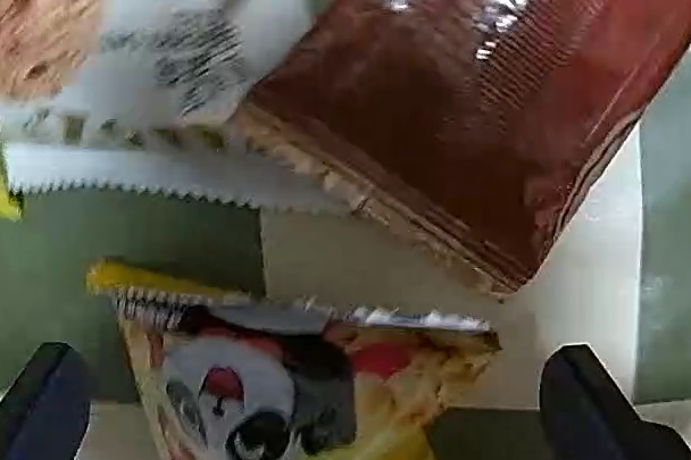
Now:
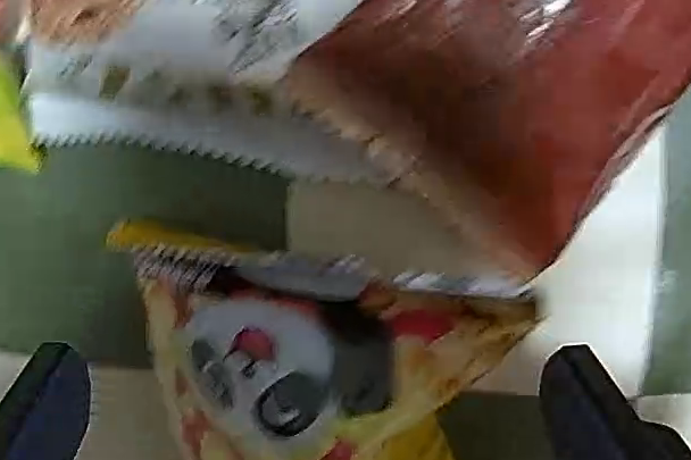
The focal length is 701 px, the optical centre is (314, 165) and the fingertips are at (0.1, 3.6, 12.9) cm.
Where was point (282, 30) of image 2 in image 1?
[227, 68]
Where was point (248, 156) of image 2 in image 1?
[211, 193]
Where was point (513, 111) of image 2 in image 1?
[472, 129]
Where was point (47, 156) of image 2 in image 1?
[24, 203]
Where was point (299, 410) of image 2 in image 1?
[266, 448]
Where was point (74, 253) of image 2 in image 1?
[59, 296]
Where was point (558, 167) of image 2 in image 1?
[527, 181]
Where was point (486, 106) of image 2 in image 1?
[444, 126]
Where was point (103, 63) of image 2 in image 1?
[60, 114]
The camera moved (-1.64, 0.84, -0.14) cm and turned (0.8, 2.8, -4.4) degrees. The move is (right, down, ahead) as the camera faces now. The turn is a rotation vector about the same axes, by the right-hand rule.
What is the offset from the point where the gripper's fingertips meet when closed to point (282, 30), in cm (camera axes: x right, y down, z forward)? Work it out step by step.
Match in image 1: (227, 68)
Lens distortion: small
Corrected for the turn = (227, 68) rotated by (-0.8, -2.8, 4.4) degrees = (200, 70)
Parallax in x = 200 - 282 = -82 px
Pixels from centre = 200 - 314 = -114 px
Depth = (focal length * move right - pixels from centre * move ahead) / parallax = (701 * (-1.64) - (-114) * (-0.14)) / (-82) = (-1149.64 - 15.96) / (-82) = -1165.6 / (-82) = 14.2 cm
Right of the camera = (x - centre x) * depth / focal length = (282 - 314) * 14.2 / 701 = -0.6 cm
Down from the camera = (y - centre y) * depth / focal length = (30 - 165) * 14.2 / 701 = -2.7 cm
From the fingertips = (right, down, depth) - fingertips = (-0.6, -2.7, 14.2) - (0.1, 3.6, 12.9) = (-0.7, -6.3, 1.3) cm
Between the fingers? no
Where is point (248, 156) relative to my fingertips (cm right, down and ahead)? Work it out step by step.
Match in image 1: (211, 193)
Lens distortion: small
Corrected for the turn = (211, 193) rotated by (-0.8, -2.8, 4.4) degrees = (173, 194)
Parallax in x = 173 - 248 = -75 px
Pixels from centre = 173 - 314 = -141 px
Depth = (focal length * move right - pixels from centre * move ahead) / parallax = (701 * (-1.64) - (-141) * (-0.14)) / (-75) = (-1149.64 - 19.74) / (-75) = -1169.38 / (-75) = 15.6 cm
Right of the camera = (x - centre x) * depth / focal length = (248 - 314) * 15.6 / 701 = -1.5 cm
Down from the camera = (y - centre y) * depth / focal length = (156 - 165) * 15.6 / 701 = -0.2 cm
From the fingertips = (right, down, depth) - fingertips = (-1.5, -0.2, 15.6) - (0.1, 3.6, 12.9) = (-1.6, -3.8, 2.7) cm
Between the fingers? no
